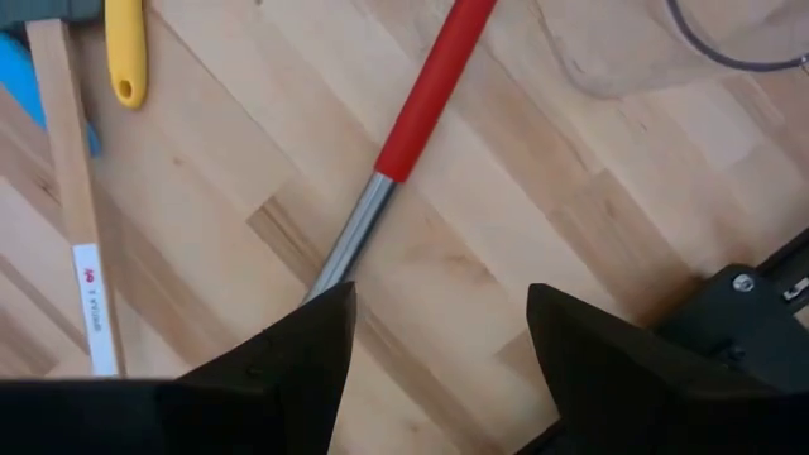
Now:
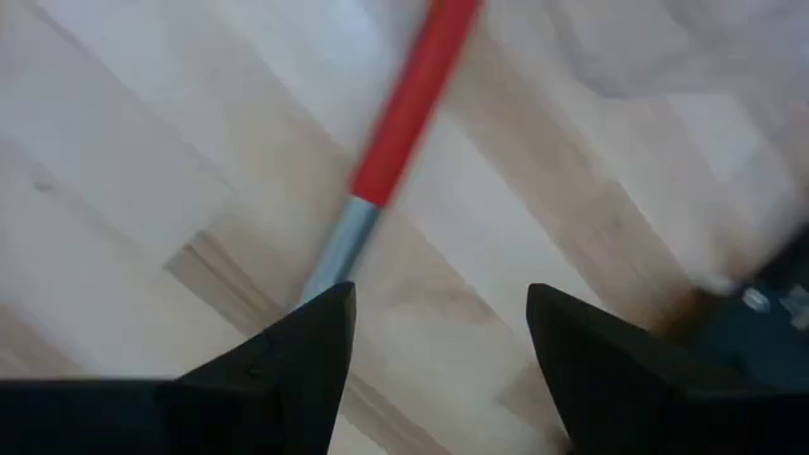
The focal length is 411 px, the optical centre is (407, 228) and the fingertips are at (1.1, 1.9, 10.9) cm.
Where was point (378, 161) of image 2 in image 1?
[395, 144]
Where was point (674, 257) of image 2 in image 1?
[669, 244]
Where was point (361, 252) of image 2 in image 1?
[382, 217]
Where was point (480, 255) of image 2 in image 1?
[483, 229]
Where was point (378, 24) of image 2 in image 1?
[403, 46]
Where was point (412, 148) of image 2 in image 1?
[423, 136]
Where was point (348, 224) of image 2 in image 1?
[372, 194]
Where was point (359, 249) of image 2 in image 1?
[380, 214]
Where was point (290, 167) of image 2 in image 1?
[334, 150]
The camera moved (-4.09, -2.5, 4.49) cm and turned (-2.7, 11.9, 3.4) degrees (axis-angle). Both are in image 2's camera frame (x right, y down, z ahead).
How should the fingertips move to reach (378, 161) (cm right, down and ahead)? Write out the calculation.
Match in image 1: (395, 144)
Lens distortion: small
With the camera's turn undone = (395, 144) rotated by (2.7, -11.9, -3.4) degrees = (301, 124)
Parallax in x = 301 - 378 = -77 px
Pixels from centre = 301 - 407 = -106 px
Depth = (focal length · move right - pixels from centre · move ahead) / parallax = (411 · (-4.09) - (-106) · 4.49) / (-77) = (-1680.99 - (-475.94)) / (-77) = -1205.05 / (-77) = 15.6 cm
Right of the camera = (x - centre x) · depth / focal length = (378 - 407) · 15.6 / 411 = -1.1 cm
Down from the camera = (y - centre y) · depth / focal length = (161 - 228) · 15.6 / 411 = -2.5 cm
From the fingertips = (right, down, depth) - fingertips = (-1.1, -2.5, 15.6) - (1.1, 1.9, 10.9) = (-2.2, -4.4, 4.7) cm
Between the fingers? no
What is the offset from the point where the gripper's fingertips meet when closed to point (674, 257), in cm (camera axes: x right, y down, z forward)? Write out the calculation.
Match in image 1: (669, 244)
Lens distortion: small
With the camera's turn undone = (669, 244) rotated by (2.7, -11.9, -3.4) degrees = (562, 212)
Parallax in x = 562 - 674 = -112 px
Pixels from centre = 562 - 407 = 155 px
Depth = (focal length · move right - pixels from centre · move ahead) / parallax = (411 · (-4.09) - 155 · 4.49) / (-112) = (-1680.99 - 695.95) / (-112) = -2376.94 / (-112) = 21.2 cm
Right of the camera = (x - centre x) · depth / focal length = (674 - 407) · 21.2 / 411 = 13.8 cm
Down from the camera = (y - centre y) · depth / focal length = (257 - 228) · 21.2 / 411 = 1.5 cm
From the fingertips = (right, down, depth) - fingertips = (13.8, 1.5, 21.2) - (1.1, 1.9, 10.9) = (12.7, -0.4, 10.3) cm
Between the fingers? no
